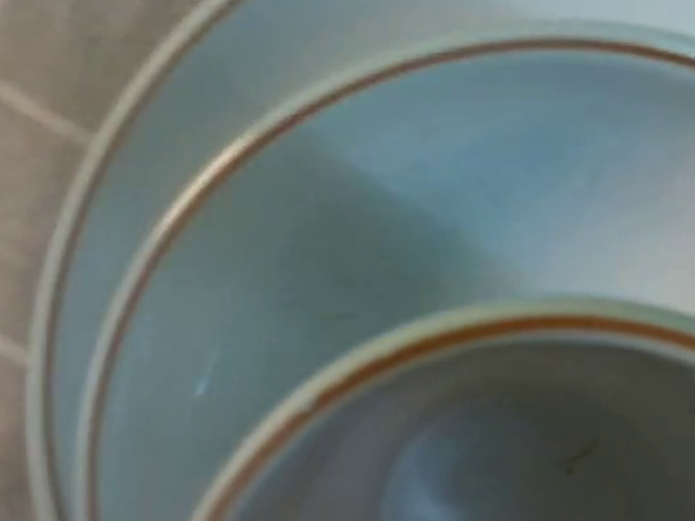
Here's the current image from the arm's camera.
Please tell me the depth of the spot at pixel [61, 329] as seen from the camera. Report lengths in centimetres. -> about 21.7 centimetres
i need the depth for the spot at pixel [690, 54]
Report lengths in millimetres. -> about 187 millimetres
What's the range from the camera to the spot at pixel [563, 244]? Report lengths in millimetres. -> about 196 millimetres
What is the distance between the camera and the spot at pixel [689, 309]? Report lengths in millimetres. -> about 190 millimetres
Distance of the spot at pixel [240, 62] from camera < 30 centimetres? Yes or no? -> yes
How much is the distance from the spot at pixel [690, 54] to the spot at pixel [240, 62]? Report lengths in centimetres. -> about 7.5 centimetres
